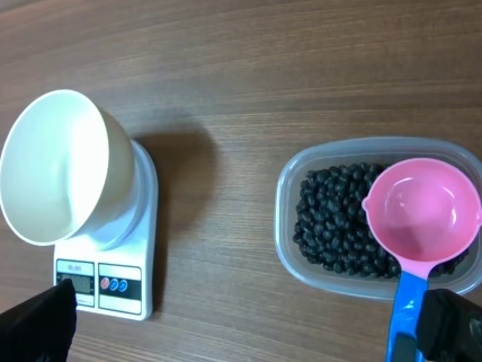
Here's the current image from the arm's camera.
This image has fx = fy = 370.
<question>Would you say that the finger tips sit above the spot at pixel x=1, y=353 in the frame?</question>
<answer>yes</answer>
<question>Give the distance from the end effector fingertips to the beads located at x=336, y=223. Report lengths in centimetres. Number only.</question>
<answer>21.8</answer>
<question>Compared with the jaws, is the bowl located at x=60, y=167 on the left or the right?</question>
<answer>left</answer>
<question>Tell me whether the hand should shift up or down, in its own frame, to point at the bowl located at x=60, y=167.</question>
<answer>down</answer>
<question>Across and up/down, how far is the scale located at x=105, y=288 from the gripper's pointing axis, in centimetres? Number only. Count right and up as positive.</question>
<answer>-17.9, -23.6</answer>
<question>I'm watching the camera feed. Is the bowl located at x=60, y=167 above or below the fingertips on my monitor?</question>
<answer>above</answer>
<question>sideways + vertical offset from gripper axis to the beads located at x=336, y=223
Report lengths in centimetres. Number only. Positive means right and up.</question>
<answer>6.7, -9.3</answer>
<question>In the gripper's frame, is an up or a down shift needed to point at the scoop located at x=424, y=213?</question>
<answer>down</answer>
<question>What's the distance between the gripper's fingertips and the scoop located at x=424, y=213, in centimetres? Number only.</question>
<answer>22.5</answer>
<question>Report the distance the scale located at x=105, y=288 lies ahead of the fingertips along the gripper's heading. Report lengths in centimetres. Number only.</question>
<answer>26.6</answer>
